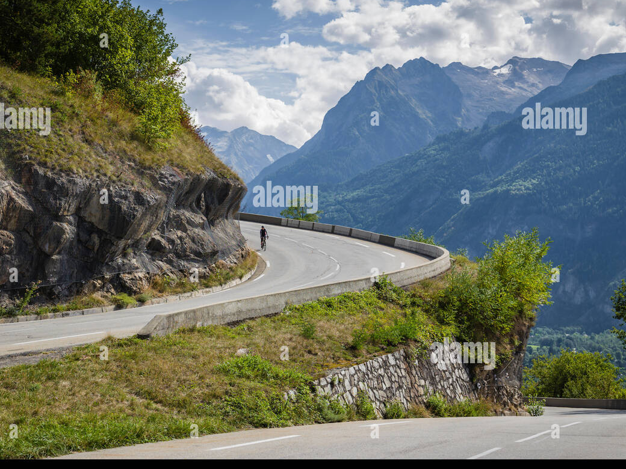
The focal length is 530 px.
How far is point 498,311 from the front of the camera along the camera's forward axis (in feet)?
94.5

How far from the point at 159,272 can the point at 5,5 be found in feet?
52.7

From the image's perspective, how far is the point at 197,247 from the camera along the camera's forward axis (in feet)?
101

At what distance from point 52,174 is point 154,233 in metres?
6.50

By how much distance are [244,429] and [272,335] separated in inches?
268

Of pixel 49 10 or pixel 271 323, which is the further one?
pixel 49 10

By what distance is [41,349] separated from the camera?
583 inches

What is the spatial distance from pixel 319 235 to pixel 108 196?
3025cm

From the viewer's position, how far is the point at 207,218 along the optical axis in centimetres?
3334

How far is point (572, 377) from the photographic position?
59.2m

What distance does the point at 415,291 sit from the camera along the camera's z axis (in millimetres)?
28793

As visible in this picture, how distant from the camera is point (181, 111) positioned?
36.5 m

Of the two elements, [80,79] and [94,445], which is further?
[80,79]

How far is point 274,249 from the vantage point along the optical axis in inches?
1719

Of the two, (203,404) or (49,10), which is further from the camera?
(49,10)

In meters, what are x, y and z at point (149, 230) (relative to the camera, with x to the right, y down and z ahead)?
(-8.67, -0.21, 27.61)

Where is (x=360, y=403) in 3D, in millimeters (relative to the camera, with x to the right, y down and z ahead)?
(1500, 5342, 16932)

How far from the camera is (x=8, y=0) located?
2710 cm

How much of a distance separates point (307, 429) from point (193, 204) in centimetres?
2187

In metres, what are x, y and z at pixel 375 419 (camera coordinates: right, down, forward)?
(1.90, 5.70, 16.51)

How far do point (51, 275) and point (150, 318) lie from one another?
5231 mm
